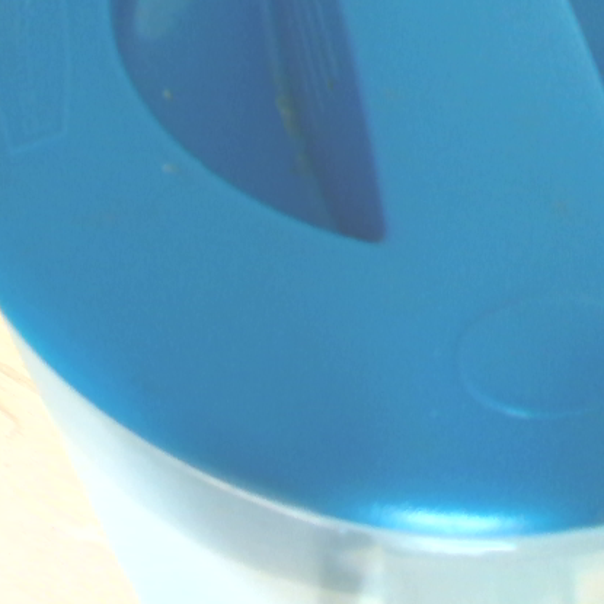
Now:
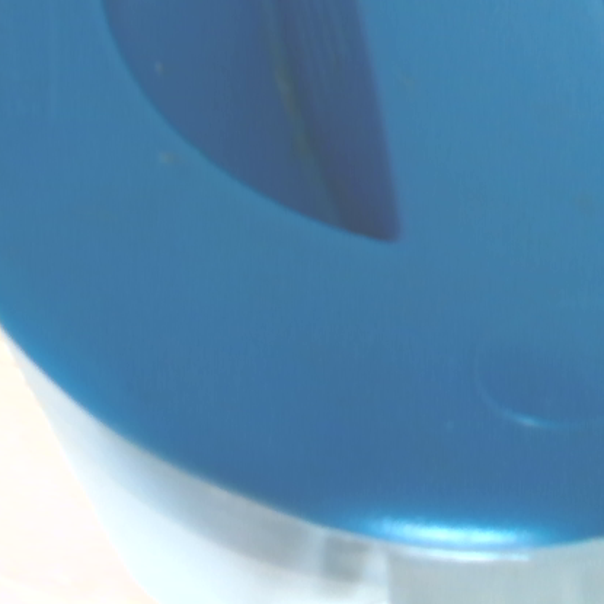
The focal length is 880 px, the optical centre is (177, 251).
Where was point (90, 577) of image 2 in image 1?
out of view
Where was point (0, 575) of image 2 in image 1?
out of view
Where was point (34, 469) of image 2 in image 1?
out of view
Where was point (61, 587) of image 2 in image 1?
out of view
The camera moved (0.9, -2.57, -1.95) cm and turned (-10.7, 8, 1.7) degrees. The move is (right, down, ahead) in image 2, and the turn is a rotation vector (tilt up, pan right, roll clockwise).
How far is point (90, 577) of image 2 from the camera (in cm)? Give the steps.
Match in image 1: out of view, so can't triangulate
Depth ≈ 51.5 cm
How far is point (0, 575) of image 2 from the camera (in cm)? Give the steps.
Match in image 1: out of view, so can't triangulate
Depth ≈ 49.5 cm
